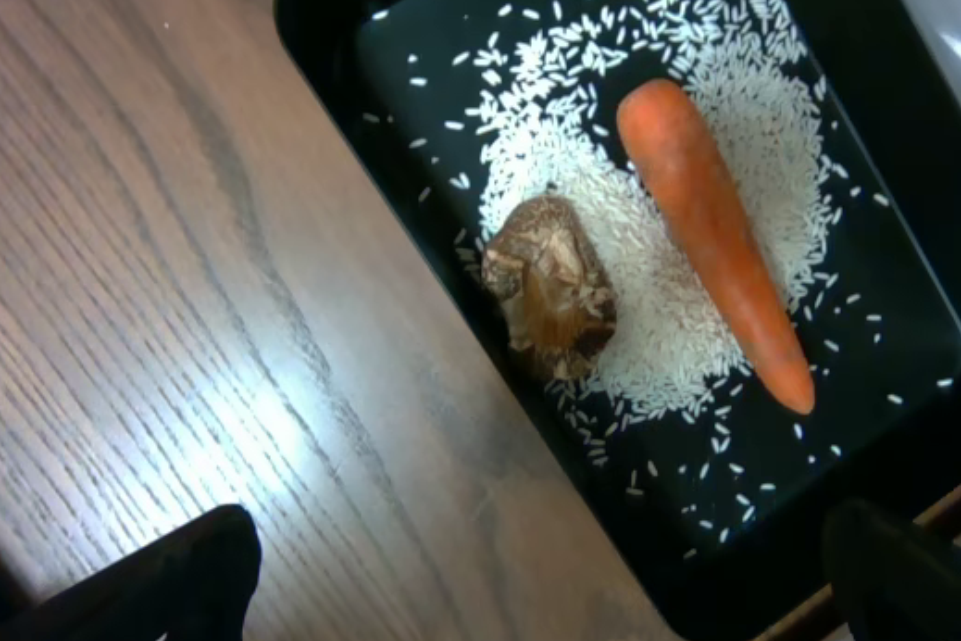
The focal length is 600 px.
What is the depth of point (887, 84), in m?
0.226
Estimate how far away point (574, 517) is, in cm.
24.2
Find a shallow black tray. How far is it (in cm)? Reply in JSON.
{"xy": [960, 291], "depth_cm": 25.1}
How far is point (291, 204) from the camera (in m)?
0.221
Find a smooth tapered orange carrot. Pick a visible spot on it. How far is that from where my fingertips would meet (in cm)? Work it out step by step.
Where the fingertips would meet: at (538, 533), depth: about 9.5 cm
Smooth tapered orange carrot: at (669, 141), depth: about 20.9 cm
Ahead = object depth - fingertip depth = 20.9 - 9.5 = 11.4 cm
Right of the fingertips: about 4.5 cm
Down from the fingertips: about -9.6 cm
Distance = sqrt(ahead^2 + right^2 + down^2) = sqrt(11.4^2 + 4.5^2 + (-9.6)^2) = 15.6 cm
